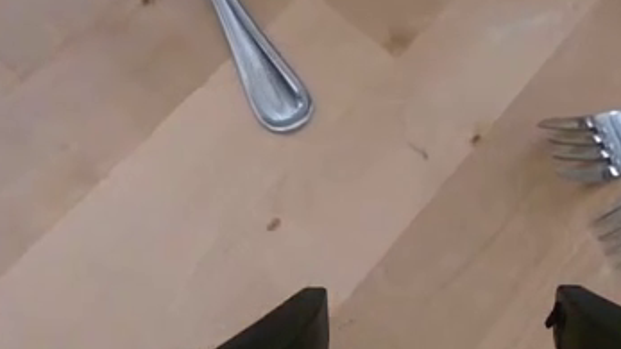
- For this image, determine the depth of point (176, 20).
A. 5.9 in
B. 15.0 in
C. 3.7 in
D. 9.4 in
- D. 9.4 in
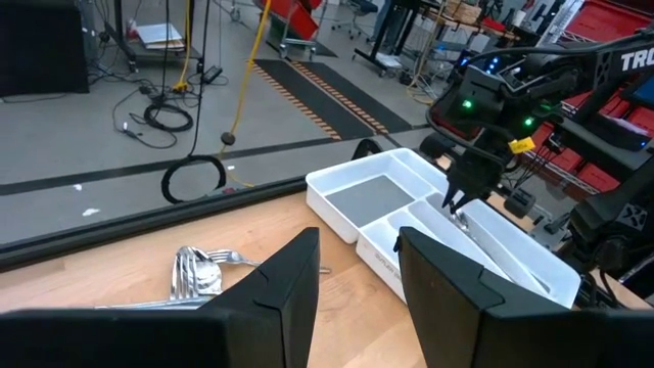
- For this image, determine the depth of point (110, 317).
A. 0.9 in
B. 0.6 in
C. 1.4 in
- C. 1.4 in
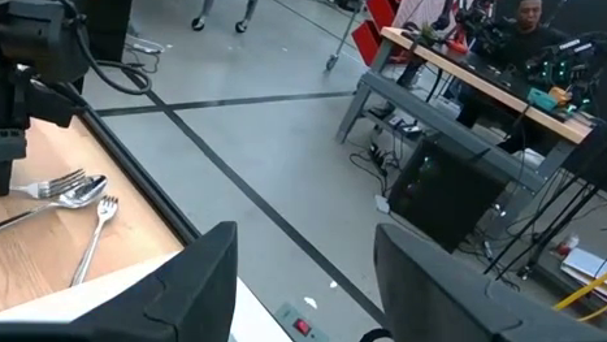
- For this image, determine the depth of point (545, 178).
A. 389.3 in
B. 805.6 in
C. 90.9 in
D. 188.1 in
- C. 90.9 in
